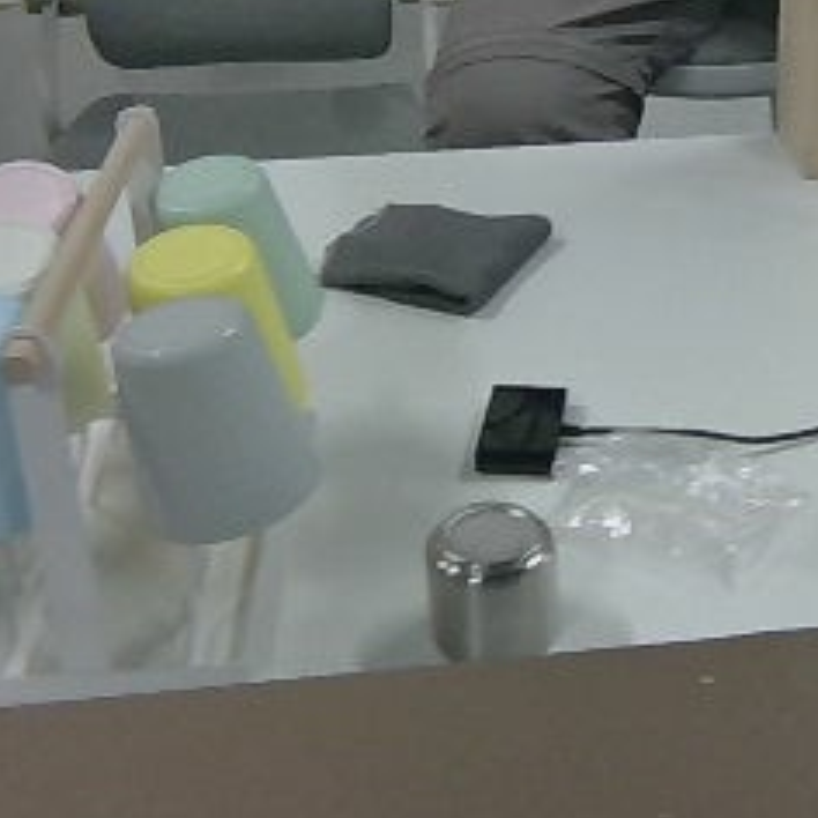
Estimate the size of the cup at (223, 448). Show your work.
Actual span ≈ 9.4 cm
Opposite edges: (186, 299), (244, 531)
Apparent span = sqrt((244 - 186)^2 + (531 - 299)^2) = 239 px
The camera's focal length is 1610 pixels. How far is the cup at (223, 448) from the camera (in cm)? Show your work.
Distance from the camera = focal length * actual span / apparent span = 1610 * 9.4 / 239 = 63.3 cm
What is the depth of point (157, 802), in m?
0.489
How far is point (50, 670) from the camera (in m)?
0.675
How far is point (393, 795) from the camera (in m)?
0.493
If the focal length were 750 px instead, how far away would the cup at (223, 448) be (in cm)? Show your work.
Distance from the camera = focal length * actual span / apparent span = 750 * 9.4 / 239 = 29.5 cm
